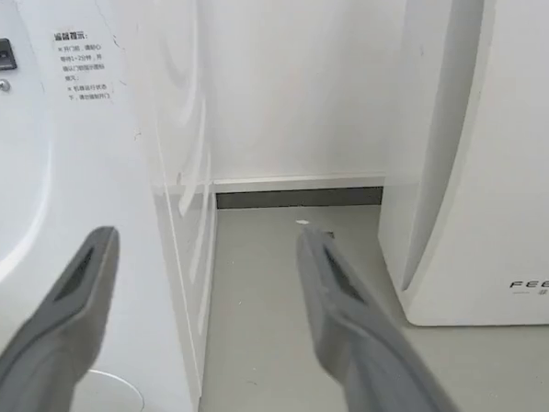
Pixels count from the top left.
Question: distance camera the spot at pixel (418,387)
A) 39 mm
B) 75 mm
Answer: B

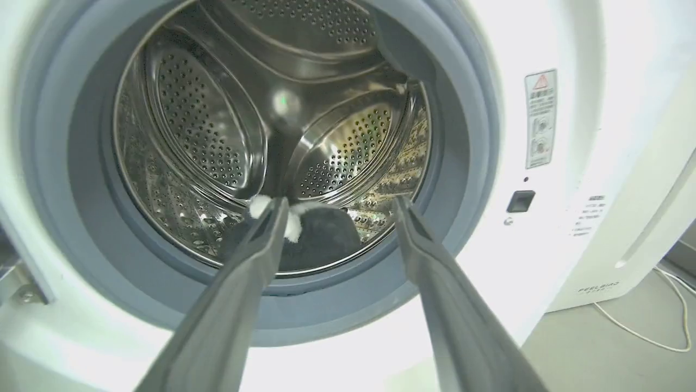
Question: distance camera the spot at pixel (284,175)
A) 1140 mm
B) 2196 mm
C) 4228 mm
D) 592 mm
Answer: D

